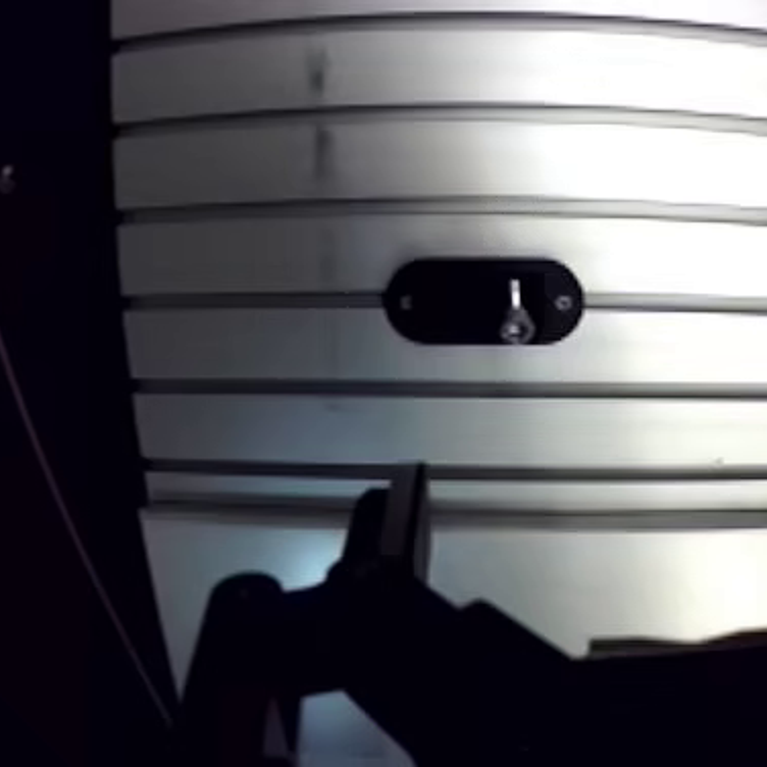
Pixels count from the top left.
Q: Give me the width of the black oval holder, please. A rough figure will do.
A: 0.05 metres
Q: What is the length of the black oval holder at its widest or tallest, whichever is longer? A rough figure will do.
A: 0.11 metres
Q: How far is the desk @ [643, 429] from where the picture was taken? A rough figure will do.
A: 0.44 metres
